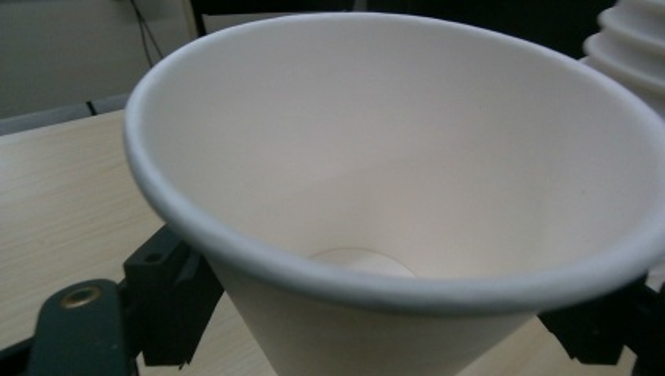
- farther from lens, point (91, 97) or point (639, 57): point (91, 97)
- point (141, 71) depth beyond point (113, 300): 125 centimeters
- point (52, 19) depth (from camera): 108 centimeters
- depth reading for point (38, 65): 113 centimeters
